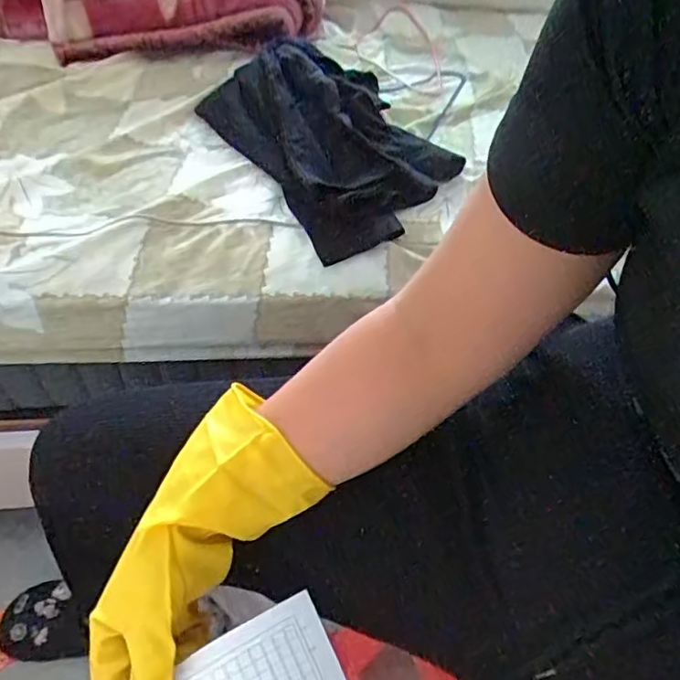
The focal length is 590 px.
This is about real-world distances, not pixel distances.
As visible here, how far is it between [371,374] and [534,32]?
3.454ft

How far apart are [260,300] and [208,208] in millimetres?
145

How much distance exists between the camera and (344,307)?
0.688 metres

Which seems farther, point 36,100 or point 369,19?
point 369,19

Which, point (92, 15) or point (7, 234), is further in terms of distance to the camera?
point (92, 15)

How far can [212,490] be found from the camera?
0.386m

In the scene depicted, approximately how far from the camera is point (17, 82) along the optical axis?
0.857m

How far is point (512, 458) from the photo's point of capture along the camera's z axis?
1.308ft

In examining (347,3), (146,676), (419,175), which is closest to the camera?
(146,676)

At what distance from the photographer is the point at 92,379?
28.35 inches

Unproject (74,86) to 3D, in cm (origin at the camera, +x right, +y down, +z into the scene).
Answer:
(-39.7, -37.9, 87.8)

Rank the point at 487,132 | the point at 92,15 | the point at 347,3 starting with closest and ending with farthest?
the point at 487,132 < the point at 92,15 < the point at 347,3

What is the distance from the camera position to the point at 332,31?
1.063 m

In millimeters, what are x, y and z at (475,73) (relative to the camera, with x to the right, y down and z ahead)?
(235, -462, 1017)

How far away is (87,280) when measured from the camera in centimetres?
64.4

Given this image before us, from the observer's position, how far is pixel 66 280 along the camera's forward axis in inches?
25.28

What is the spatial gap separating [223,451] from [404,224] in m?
0.425

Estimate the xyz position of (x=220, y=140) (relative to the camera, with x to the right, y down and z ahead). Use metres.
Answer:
(-0.167, -0.280, 0.823)

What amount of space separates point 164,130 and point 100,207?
17.2 cm

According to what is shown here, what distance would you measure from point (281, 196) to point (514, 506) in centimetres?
50.4

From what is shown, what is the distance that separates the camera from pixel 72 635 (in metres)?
0.810

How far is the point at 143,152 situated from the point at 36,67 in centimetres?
28.8

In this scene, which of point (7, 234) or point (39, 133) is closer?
point (7, 234)
